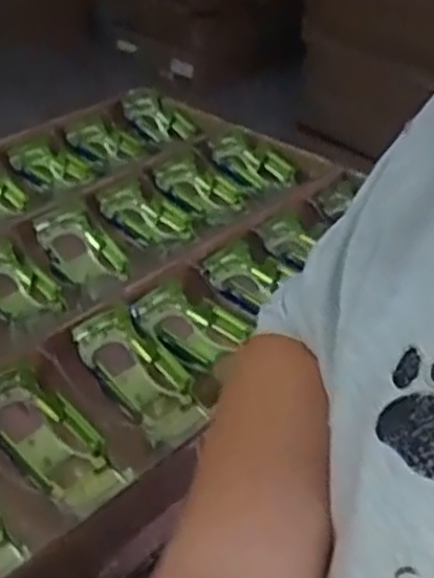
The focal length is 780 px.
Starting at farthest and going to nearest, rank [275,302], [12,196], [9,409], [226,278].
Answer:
[12,196], [226,278], [9,409], [275,302]

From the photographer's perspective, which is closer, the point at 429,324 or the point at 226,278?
the point at 429,324

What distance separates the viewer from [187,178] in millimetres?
854

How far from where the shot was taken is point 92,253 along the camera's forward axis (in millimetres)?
730

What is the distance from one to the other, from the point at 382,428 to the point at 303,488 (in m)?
0.070

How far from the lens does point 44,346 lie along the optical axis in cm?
58.8

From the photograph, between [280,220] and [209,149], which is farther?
[209,149]

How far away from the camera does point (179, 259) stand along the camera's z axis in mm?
694

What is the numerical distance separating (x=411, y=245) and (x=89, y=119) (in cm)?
70.6

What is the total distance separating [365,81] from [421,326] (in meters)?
1.770

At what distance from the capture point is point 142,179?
0.812 meters

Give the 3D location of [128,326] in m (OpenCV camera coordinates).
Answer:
(-0.071, 0.030, 0.617)

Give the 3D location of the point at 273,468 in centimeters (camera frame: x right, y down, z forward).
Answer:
(2.5, 7.9, 34.4)

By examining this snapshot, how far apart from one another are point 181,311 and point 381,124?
1473 mm

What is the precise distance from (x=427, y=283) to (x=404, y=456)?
59 mm

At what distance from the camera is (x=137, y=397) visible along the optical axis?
602 mm

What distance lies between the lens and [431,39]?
6.317 ft

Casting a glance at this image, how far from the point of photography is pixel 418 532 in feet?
0.838

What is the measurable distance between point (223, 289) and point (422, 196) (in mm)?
417

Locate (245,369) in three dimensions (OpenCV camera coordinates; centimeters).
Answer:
(1.5, 4.1, 40.0)

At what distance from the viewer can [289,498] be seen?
12.98 inches

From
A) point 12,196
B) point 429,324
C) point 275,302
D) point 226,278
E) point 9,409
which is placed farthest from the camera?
point 12,196

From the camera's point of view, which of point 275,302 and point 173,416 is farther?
point 173,416
